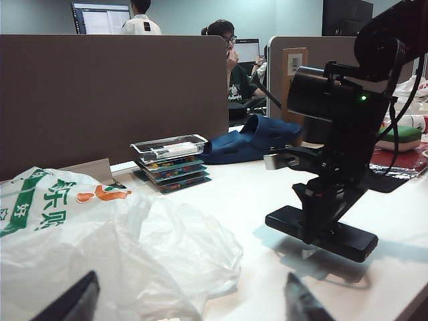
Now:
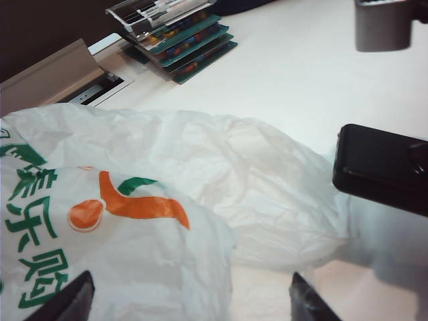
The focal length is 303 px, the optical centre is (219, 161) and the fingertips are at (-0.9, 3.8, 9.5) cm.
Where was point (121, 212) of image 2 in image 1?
[102, 197]
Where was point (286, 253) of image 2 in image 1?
[189, 274]
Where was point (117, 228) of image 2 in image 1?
[97, 203]
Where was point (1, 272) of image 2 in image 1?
[29, 218]
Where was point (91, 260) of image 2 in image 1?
[78, 218]
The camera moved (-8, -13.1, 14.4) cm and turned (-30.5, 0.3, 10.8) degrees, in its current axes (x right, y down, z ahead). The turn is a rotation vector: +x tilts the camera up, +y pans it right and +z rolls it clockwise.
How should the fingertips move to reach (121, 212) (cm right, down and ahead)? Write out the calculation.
Match in image 1: (102, 197)
Lens distortion: small
Without the rotation = (102, 197) rotated by (30.5, -0.3, -10.8) degrees = (86, 53)
Parallax in y = 53 - 212 = -159 px
Pixels from centre = 53 - 161 = -108 px
Depth = (focal length · move down - pixels from centre · move ahead) / parallax = (303 · (-13.1) - (-108) · 14.4) / (-159) = (-3969.3 - (-1555.2)) / (-159) = -2414.1 / (-159) = 15.2 cm
Right of the camera = (x - centre x) · depth / focal length = (121 - 219) · 15.2 / 303 = -4.9 cm
Down from the camera = (y - centre y) · depth / focal length = (212 - 161) · 15.2 / 303 = 2.6 cm
Offset = (right, down, depth) - fingertips = (-4.9, 2.6, 15.2) - (-0.9, 3.8, 9.5) = (-4.0, -1.2, 5.7) cm
Between the fingers? no
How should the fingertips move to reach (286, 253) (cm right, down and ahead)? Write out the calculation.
Match in image 1: (189, 274)
Lens distortion: small
Without the rotation = (189, 274) rotated by (30.5, -0.3, -10.8) degrees = (195, 112)
Parallax in y = 112 - 253 = -141 px
Pixels from centre = 112 - 161 = -49 px
Depth = (focal length · move down - pixels from centre · move ahead) / parallax = (303 · (-13.1) - (-49) · 14.4) / (-141) = (-3969.3 - (-705.6)) / (-141) = -3263.7 / (-141) = 23.1 cm
Right of the camera = (x - centre x) · depth / focal length = (286 - 219) · 23.1 / 303 = 5.1 cm
Down from the camera = (y - centre y) · depth / focal length = (253 - 161) · 23.1 / 303 = 7.0 cm
Offset = (right, down, depth) - fingertips = (5.1, 7.0, 23.1) - (-0.9, 3.8, 9.5) = (6.0, 3.2, 13.6) cm
Between the fingers? no
